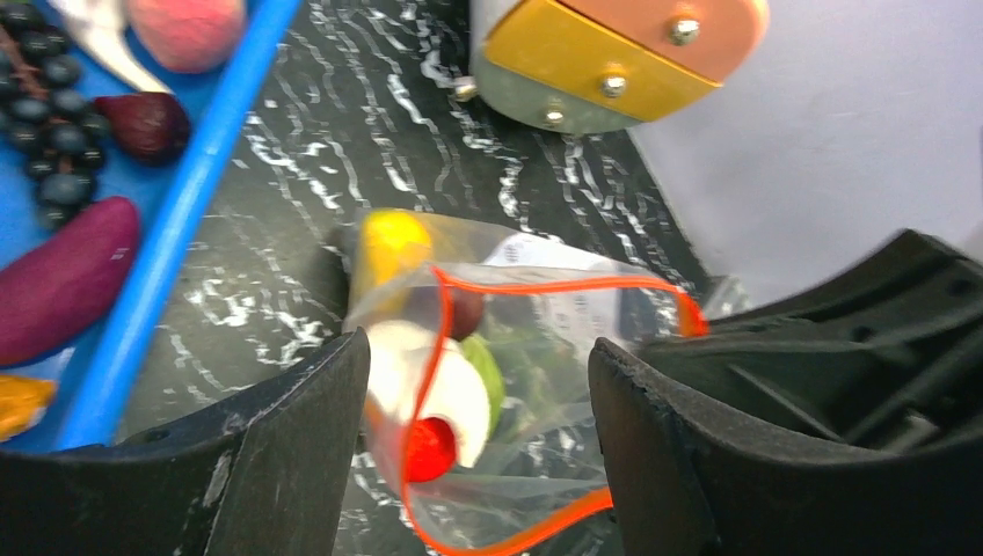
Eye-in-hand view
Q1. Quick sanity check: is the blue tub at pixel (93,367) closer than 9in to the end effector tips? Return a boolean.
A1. true

